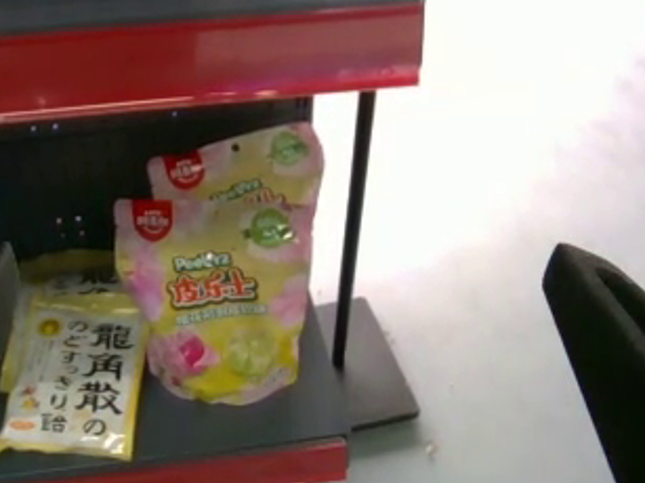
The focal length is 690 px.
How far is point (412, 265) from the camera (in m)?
1.516
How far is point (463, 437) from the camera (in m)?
1.238
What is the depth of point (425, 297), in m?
1.456
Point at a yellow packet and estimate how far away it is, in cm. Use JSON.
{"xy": [211, 257], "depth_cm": 59.6}
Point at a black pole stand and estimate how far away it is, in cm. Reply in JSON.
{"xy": [383, 404], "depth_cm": 125.7}
